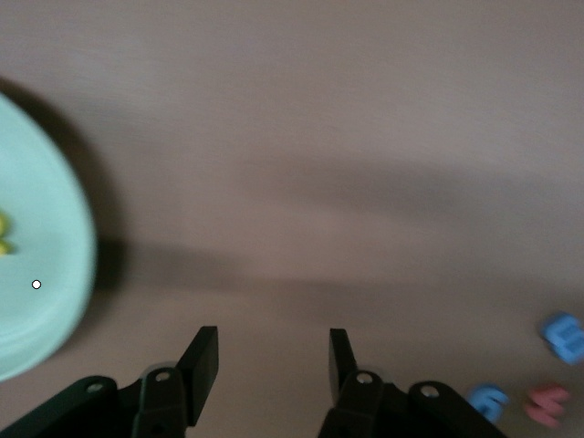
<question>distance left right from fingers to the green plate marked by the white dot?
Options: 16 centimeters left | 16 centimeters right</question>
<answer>16 centimeters left</answer>
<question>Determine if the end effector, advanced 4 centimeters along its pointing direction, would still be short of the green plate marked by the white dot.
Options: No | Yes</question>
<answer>Yes</answer>
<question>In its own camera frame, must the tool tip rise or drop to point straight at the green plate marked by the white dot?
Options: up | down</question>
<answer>up</answer>
